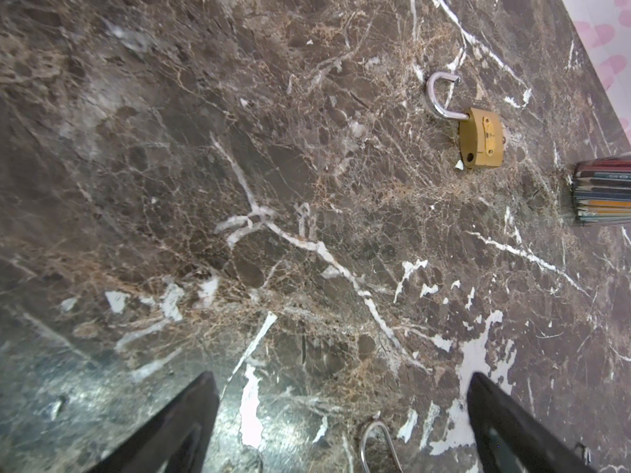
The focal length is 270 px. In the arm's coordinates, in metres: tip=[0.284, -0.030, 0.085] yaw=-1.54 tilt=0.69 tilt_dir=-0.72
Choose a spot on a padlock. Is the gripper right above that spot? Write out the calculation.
Padlock: pixel (482, 138)
Where the gripper would land: (274, 328)
Gap right in the picture ≈ 0.176 m
Gap up in the picture ≈ 0.133 m
Picture right, in the arm's axes = (cos(yaw), sin(yaw)) = (cos(-1.54), sin(-1.54)) = (0.031, -1.000)
Picture up, in the arm's axes = (-sin(yaw), cos(yaw)) = (1.000, 0.031)
Move = gap right * picture right + gap up * picture up = 0.176 * (0.031, -1.000) + 0.133 * (1.000, 0.031) = (0.138, -0.172) m
New position = tip + move = (0.284, -0.030) + (0.138, -0.172) = (0.422, -0.202) m
Distance to move = sqrt(0.138^2 + (-0.172)^2) = 0.221 m
Lined up (within 0.02 m)? 0.221 >= 0.02, so no
